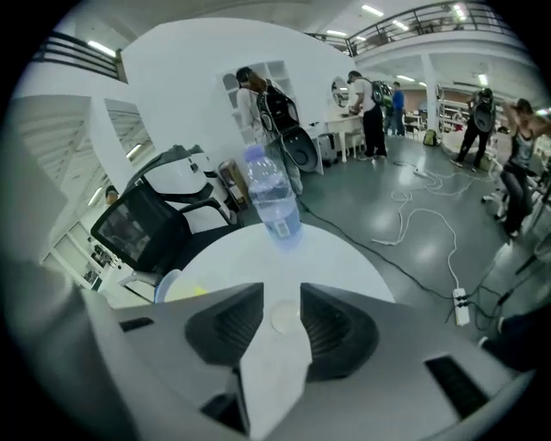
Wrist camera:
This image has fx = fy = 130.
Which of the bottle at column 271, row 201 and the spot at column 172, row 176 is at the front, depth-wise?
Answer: bottle at column 271, row 201
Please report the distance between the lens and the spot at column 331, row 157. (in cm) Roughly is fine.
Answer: 199
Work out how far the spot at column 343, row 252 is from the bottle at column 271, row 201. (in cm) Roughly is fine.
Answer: 16
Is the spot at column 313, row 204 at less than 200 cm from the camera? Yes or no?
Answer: Yes.
